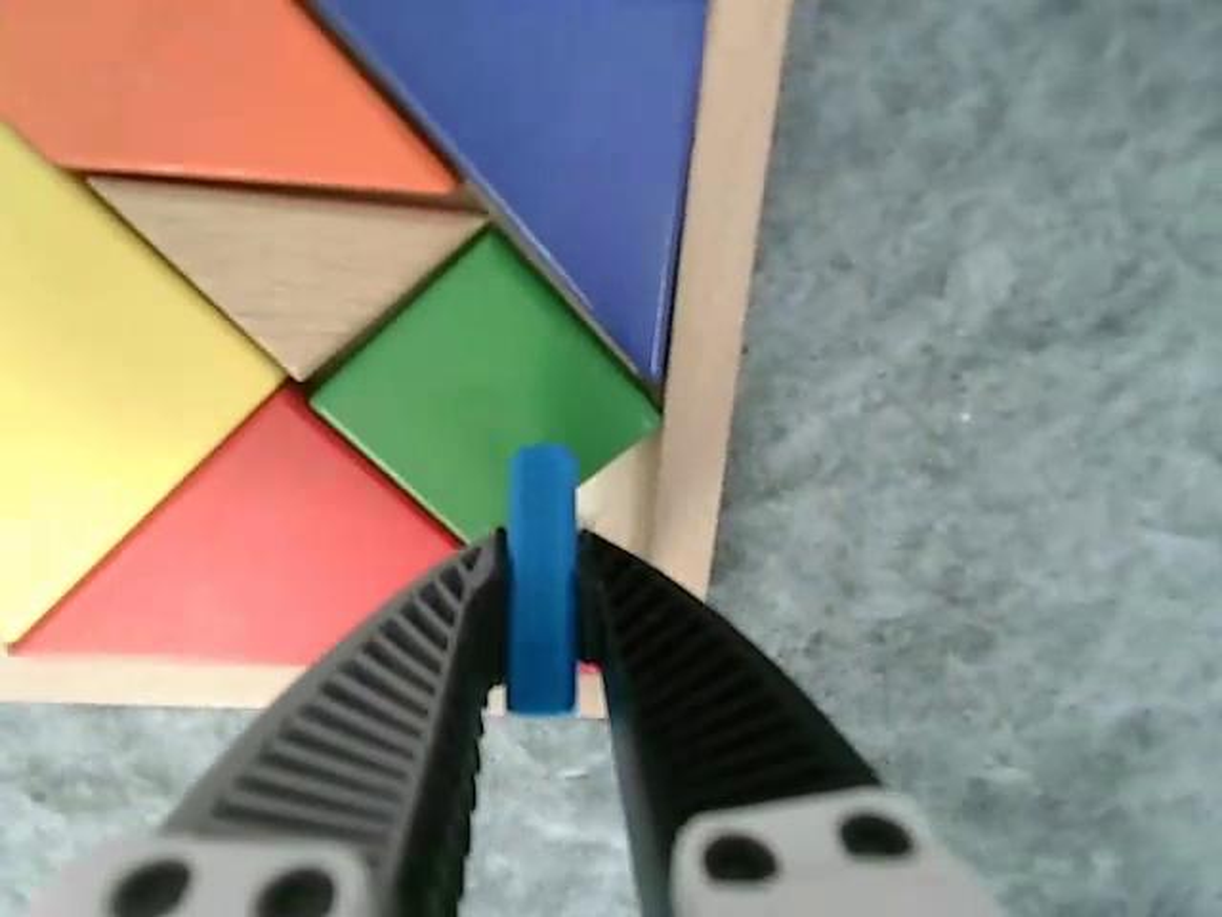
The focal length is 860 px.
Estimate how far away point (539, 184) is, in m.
0.109
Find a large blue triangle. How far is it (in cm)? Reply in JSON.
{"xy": [558, 104], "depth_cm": 10.5}
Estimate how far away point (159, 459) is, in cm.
12.1
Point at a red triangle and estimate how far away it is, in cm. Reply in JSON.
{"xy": [287, 539], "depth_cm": 12.8}
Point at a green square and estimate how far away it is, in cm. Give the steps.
Pixel: (485, 371)
Endpoints: (404, 487), (580, 319)
Size in the image = √((580 - 404)² + (487 - 319)²) = 243 px
True size ≈ 3.5 cm
Distance from the camera = focal length · true size / size in the image = 860 · 3.5 / 243 = 12.4 cm
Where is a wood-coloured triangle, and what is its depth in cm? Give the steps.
Pixel: (302, 268)
Endpoints: (271, 354), (286, 192)
Size in the image = √((286 - 271)² + (354 - 192)²) = 163 px
True size ≈ 2.1 cm
Distance from the camera = focal length · true size / size in the image = 860 · 2.1 / 163 = 11.1 cm
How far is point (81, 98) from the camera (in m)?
0.099
